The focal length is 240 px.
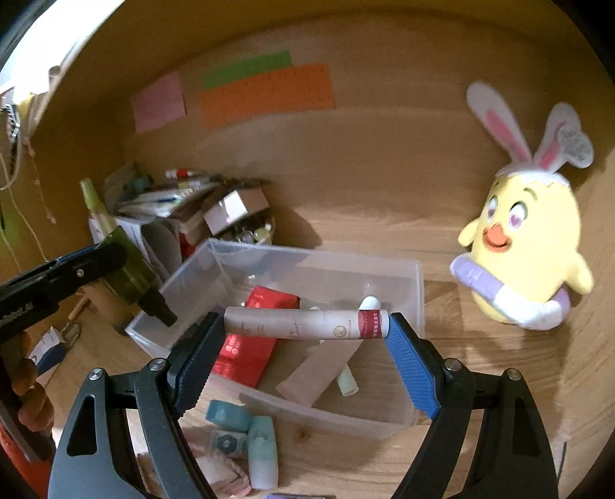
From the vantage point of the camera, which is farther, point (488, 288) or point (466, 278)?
point (466, 278)

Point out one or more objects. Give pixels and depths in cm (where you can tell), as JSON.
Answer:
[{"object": "red packet", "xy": [250, 346], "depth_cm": 21.0}, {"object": "red band", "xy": [370, 324]}, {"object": "beige tube", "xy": [319, 370], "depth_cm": 18.2}, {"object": "green bottle", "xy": [131, 269], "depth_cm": 13.8}, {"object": "yellow bunny-eared plush", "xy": [527, 246]}]

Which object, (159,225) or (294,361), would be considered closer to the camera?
(294,361)

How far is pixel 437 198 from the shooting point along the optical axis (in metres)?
0.27

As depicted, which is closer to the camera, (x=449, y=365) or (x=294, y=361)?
(x=449, y=365)

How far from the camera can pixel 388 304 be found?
0.25m

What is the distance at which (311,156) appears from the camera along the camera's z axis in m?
0.29

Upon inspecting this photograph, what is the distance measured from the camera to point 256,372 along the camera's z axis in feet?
0.67

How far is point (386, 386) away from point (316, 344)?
0.275 feet

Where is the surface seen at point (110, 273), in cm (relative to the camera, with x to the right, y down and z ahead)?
(-13.5, 1.4, 12.5)

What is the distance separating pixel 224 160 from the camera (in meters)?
0.32

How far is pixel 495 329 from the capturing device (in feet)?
0.63

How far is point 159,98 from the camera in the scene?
269 mm

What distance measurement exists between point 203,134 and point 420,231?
347 millimetres

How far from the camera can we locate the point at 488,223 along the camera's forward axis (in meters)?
0.19

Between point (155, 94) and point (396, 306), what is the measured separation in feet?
1.55

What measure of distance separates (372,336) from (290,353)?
139mm

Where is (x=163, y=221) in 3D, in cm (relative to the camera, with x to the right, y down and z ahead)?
(-18.6, -4.3, 27.5)
